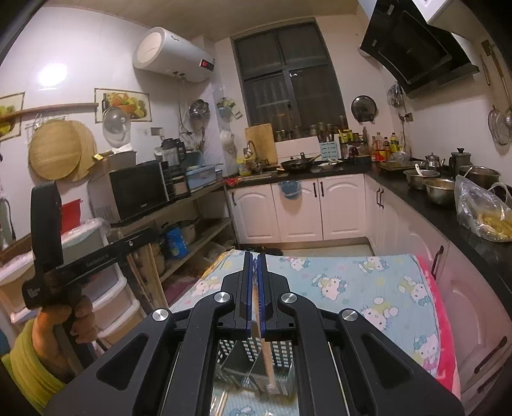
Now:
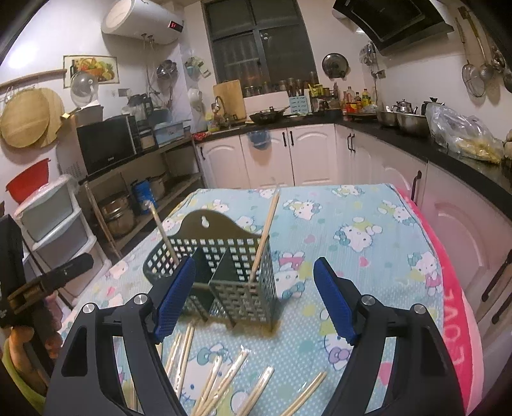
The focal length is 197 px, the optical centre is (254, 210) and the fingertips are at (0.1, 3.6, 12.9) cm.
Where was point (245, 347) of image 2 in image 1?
[269, 411]
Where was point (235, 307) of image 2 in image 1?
[263, 382]
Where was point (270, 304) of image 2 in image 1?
[292, 379]
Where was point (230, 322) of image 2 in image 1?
[258, 391]
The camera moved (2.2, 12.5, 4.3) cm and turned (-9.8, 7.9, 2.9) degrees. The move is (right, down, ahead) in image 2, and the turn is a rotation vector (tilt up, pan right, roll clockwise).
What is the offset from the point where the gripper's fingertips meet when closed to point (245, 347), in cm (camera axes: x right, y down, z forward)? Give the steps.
Match in image 1: (269, 411)
Lens distortion: too large to triangulate
Estimated depth ≈ 22.6 cm
Right of the camera ≈ -1.2 cm
Down from the camera ≈ 19.0 cm
Offset = (right, down, depth) - fingertips = (-1.2, 19.0, 22.6) - (0.1, 3.6, 12.9) = (-1.3, 15.4, 9.7) cm
Would closing now pinch that exact spot? no
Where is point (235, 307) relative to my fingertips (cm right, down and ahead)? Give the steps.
Match in image 1: (263, 382)
Lens distortion: too large to triangulate
Estimated depth ≈ 23.8 cm
Right of the camera ≈ -2.5 cm
Down from the camera ≈ 12.9 cm
Offset = (right, down, depth) - fingertips = (-2.5, 12.9, 23.8) - (0.1, 3.6, 12.9) = (-2.6, 9.3, 10.9) cm
Would closing now pinch that exact spot? no
